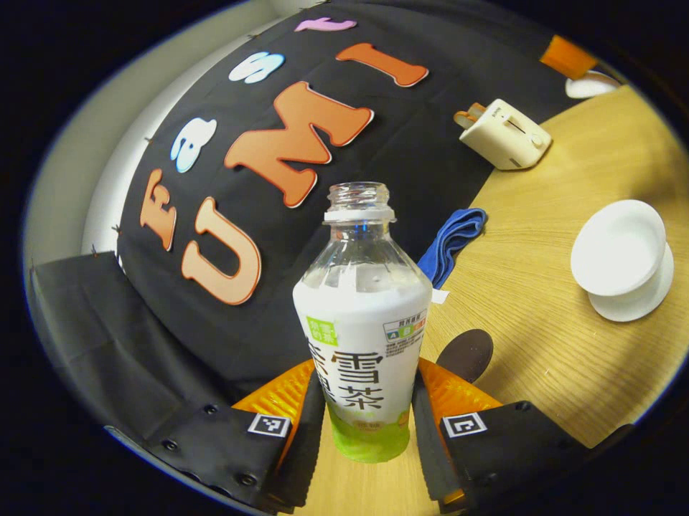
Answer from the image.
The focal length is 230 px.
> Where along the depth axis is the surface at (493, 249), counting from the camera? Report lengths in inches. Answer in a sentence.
The surface at (493, 249) lies at roughly 12.4 inches from the camera.
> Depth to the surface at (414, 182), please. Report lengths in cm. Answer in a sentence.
In this image, the depth of the surface at (414, 182) is roughly 51.8 centimetres.
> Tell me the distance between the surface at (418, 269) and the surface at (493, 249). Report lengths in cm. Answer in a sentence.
A string stretched from the surface at (418, 269) to the surface at (493, 249) would measure 30.8 centimetres.
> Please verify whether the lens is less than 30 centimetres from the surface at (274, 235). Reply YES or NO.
NO.
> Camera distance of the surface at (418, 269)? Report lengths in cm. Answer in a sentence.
Looking through the camera, the surface at (418, 269) is about 9.1 centimetres away.
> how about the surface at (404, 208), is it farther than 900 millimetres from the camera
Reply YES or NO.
NO.
